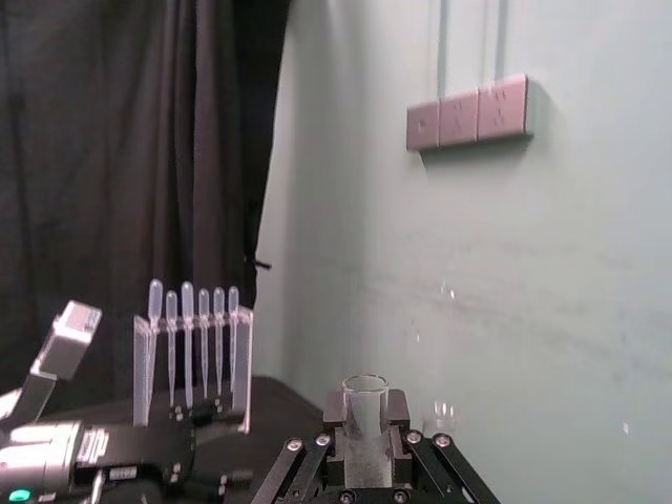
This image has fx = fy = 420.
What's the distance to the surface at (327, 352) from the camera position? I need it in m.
1.199 m or so.

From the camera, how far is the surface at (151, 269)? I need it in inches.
The depth is 42.1 in.

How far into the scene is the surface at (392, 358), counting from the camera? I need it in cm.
Close to 97.5 cm.

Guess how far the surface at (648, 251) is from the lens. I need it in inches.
Approximately 21.6 in.

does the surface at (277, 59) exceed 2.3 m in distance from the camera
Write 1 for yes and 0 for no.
0

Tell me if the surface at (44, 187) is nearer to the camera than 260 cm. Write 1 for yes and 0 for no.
1

